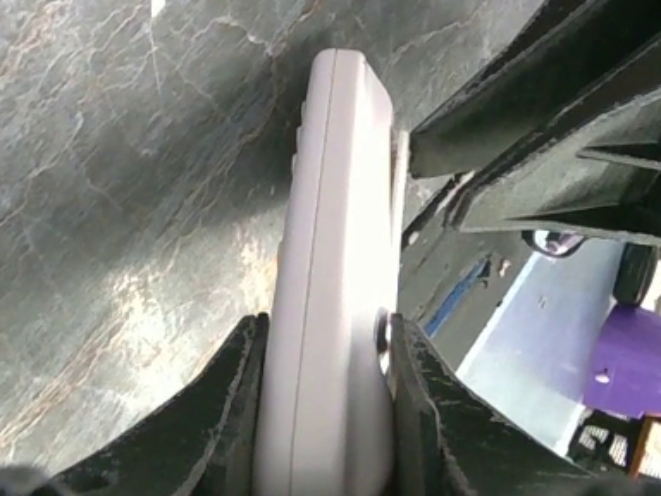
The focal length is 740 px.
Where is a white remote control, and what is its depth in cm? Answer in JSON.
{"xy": [326, 422], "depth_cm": 10.5}
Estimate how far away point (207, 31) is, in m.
0.162
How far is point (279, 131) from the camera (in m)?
0.197
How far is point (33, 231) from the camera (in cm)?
13.7
